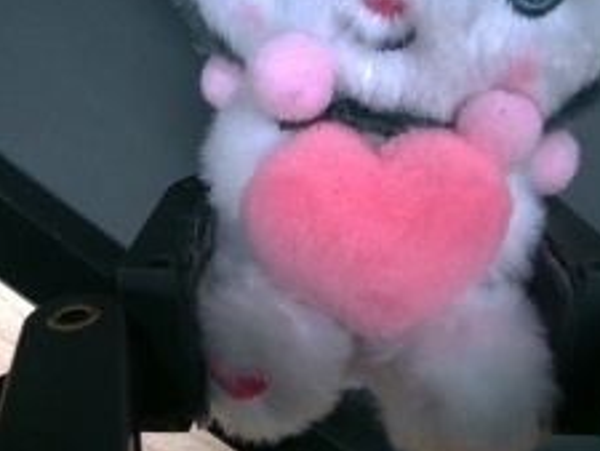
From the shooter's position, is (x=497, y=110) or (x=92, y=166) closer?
(x=497, y=110)

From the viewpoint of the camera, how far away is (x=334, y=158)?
0.064m

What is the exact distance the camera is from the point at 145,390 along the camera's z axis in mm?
75

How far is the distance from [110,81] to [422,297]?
10.1 cm

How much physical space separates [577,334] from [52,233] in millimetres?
115

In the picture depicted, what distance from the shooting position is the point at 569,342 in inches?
2.89

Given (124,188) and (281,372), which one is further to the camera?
(124,188)

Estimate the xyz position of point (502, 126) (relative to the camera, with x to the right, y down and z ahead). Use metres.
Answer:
(0.023, -0.011, 0.066)

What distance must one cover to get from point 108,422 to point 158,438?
0.101m

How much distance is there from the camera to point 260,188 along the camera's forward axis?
6.5 cm

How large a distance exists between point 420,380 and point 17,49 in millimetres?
120

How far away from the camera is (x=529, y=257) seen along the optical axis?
0.081 metres

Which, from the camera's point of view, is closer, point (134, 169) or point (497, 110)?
point (497, 110)

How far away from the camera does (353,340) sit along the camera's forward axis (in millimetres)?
67

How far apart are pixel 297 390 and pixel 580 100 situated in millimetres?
49

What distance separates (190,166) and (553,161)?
8.7 cm

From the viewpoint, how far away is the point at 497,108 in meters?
0.066

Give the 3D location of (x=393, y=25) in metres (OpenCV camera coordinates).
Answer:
(0.010, -0.022, 0.063)

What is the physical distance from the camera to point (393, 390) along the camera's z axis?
0.069 meters

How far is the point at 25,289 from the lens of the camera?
0.375 ft

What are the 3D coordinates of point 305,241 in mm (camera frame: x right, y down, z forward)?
(1, 2, 63)
